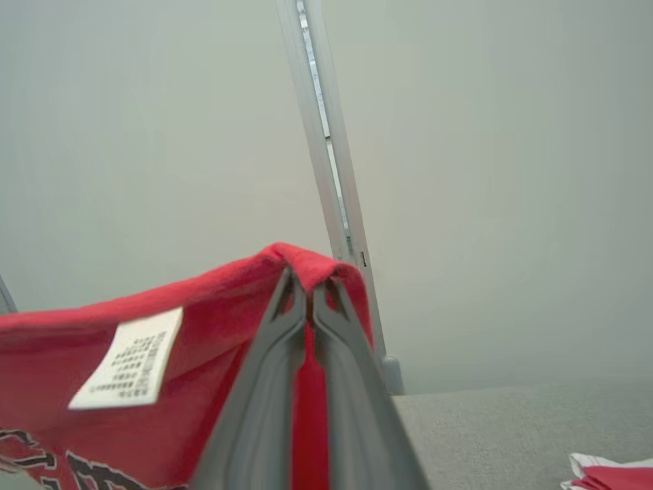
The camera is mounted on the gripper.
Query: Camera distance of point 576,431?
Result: Depth: 375 millimetres.
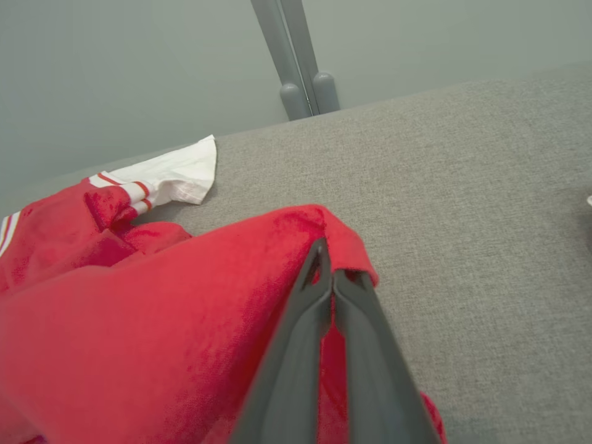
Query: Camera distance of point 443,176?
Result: Depth: 205 millimetres.
